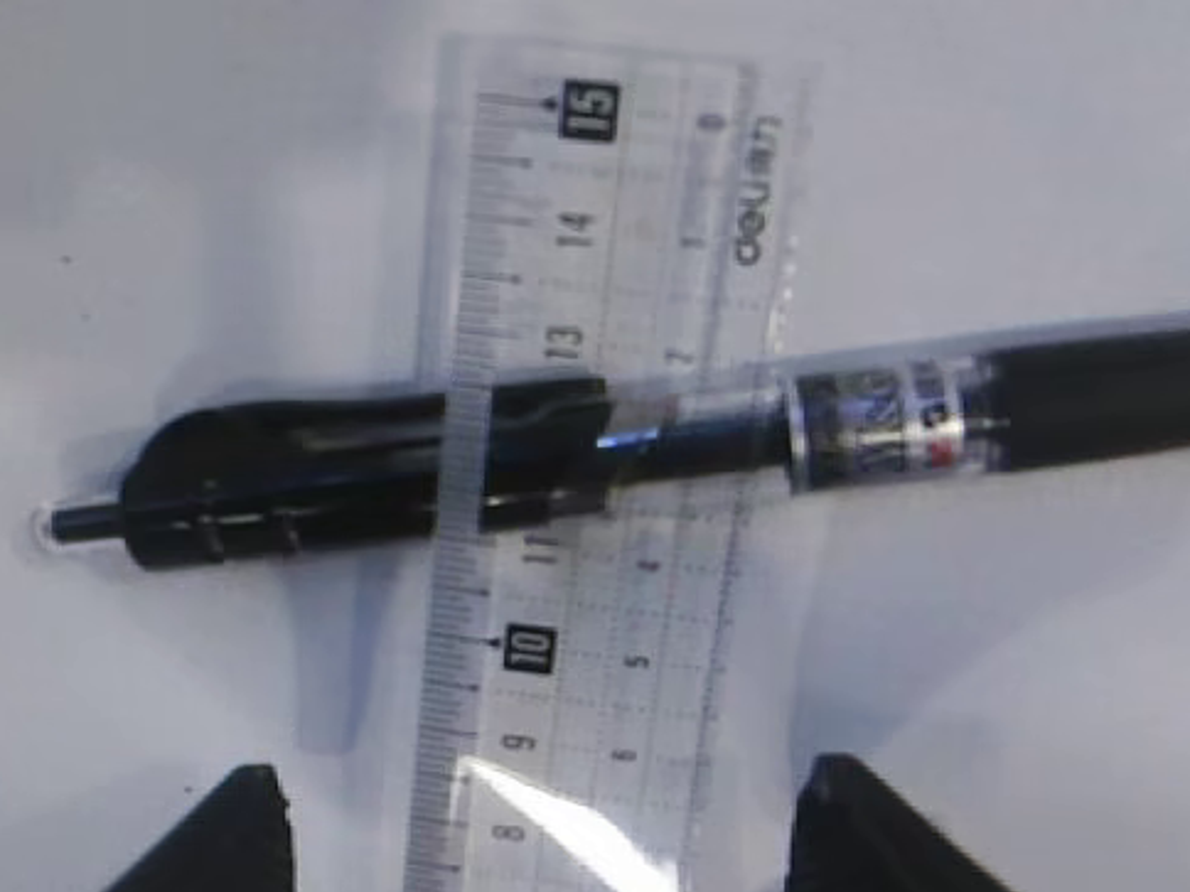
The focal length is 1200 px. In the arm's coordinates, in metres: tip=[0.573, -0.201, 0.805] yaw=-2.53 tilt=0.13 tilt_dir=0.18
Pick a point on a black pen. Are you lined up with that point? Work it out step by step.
Black pen: pixel (736, 433)
Spot straight below the gripper: (531, 792)
Offset right in the image: about 0.019 m
Offset up in the image: about 0.036 m
Image right, in the arm's axes = (cos(yaw), sin(yaw)) = (cos(-2.53), sin(-2.53)) = (-0.819, -0.574)
Image up, in the arm's axes = (-sin(yaw), cos(yaw)) = (0.574, -0.819)
Move = offset right * image right + offset up * image up = 0.019 * (-0.819, -0.574) + 0.036 * (0.574, -0.819) = (0.005, -0.040) m
Target = tip + move = (0.573, -0.201) + (0.005, -0.040) = (0.578, -0.241) m
Length of the move = sqrt(0.005^2 + (-0.040)^2) = 0.040 m
Lined up (within 0.02 m)? 0.040 >= 0.02, so no
